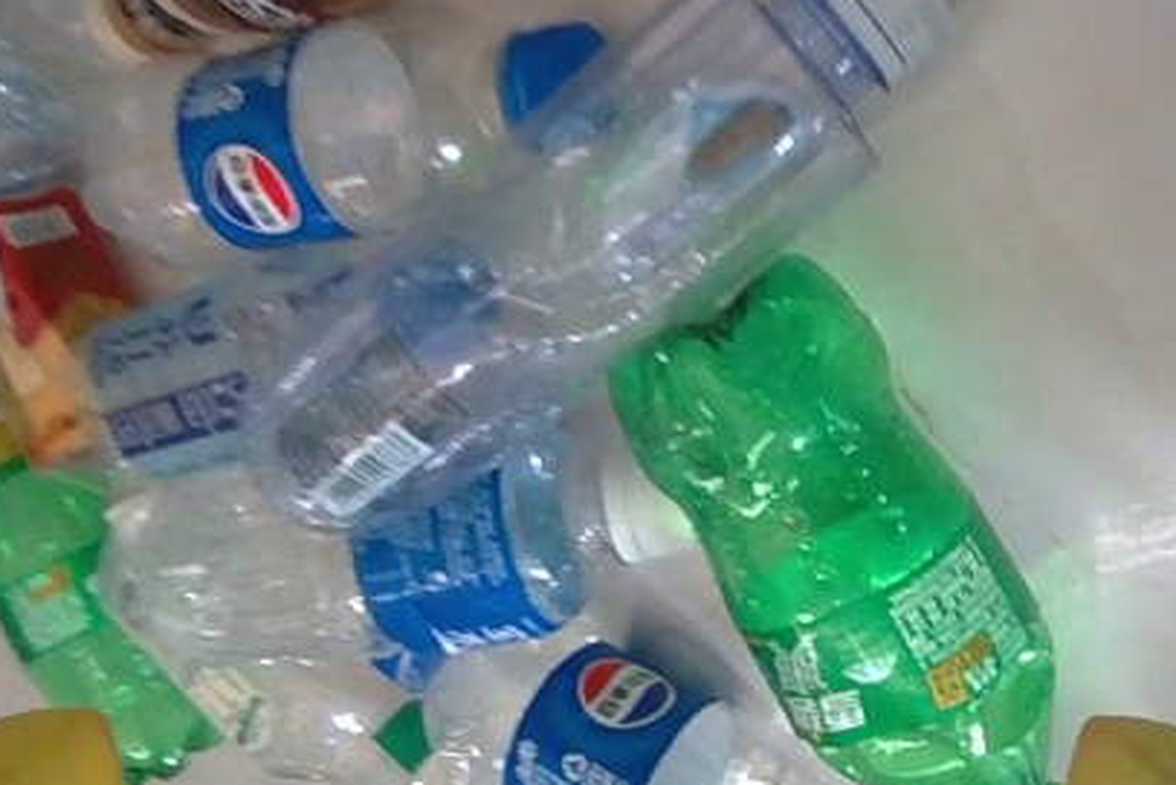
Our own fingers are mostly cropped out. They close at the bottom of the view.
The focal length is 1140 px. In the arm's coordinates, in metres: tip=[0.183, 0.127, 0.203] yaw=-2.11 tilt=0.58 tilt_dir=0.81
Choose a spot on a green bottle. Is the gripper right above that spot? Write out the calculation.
Green bottle: at (832, 540)
Where the gripper would land: (1068, 268)
Offset right in the image ≈ -0.030 m
Offset up in the image ≈ -0.051 m
Image right, in the arm's axes = (cos(yaw), sin(yaw)) = (cos(-2.11), sin(-2.11)) = (-0.513, -0.858)
Image up, in the arm's axes = (-sin(yaw), cos(yaw)) = (0.858, -0.513)
Move = offset right · image right + offset up · image up = -0.030 · (-0.513, -0.858) + (-0.051) · (0.858, -0.513) = (-0.028, 0.052) m
New position = tip + move = (0.183, 0.127) + (-0.028, 0.052) = (0.155, 0.179) m
Distance to move = √((-0.028)² + 0.052²) = 0.059 m
Lined up (within 0.02 m)? 0.059 ≥ 0.02, so no
